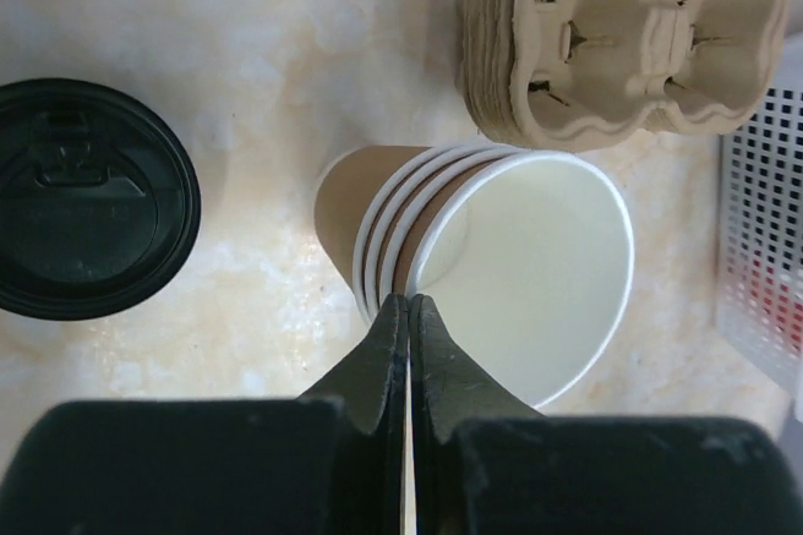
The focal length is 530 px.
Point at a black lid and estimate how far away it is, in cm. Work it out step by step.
Location: (56, 189)
Edges: (56, 80), (56, 318)
Size in pixels = 318 - 80 = 238 px
Physical size ≈ 9.3 cm
Distance from the camera = focal length × physical size / size in pixels = 530 × 9.3 / 238 = 20.7 cm
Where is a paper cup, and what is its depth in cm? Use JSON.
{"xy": [518, 250], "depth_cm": 22.0}
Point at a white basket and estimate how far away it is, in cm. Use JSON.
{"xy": [781, 323], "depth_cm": 44.0}
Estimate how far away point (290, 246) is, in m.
0.288
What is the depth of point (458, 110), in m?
0.315
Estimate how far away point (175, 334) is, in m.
0.271
